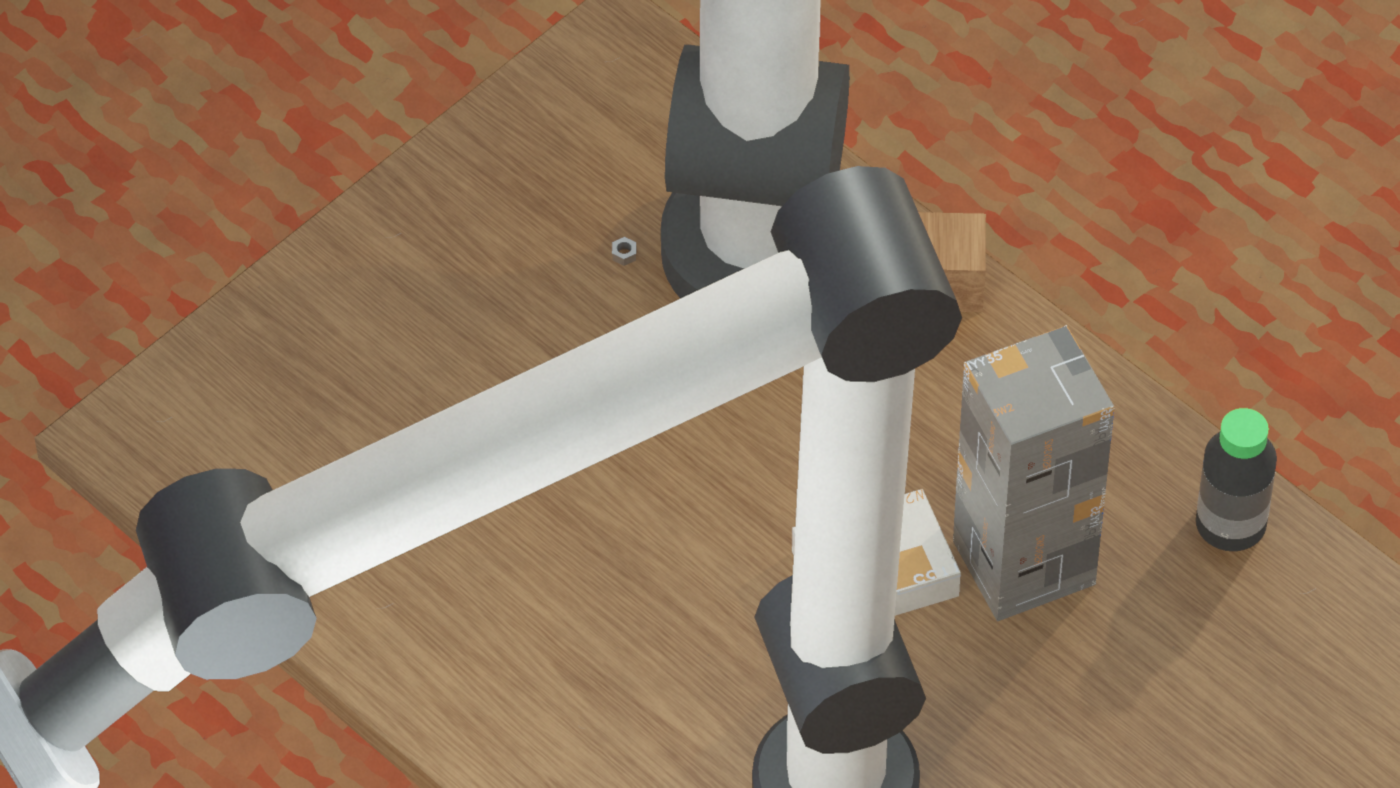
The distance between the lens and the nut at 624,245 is 3.49 m.
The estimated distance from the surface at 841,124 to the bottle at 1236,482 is 0.35 m.
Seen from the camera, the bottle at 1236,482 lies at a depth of 3.29 m.
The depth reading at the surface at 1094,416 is 3.17 m.
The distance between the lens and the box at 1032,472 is 3.19 m.
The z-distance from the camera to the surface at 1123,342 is 4.35 m.
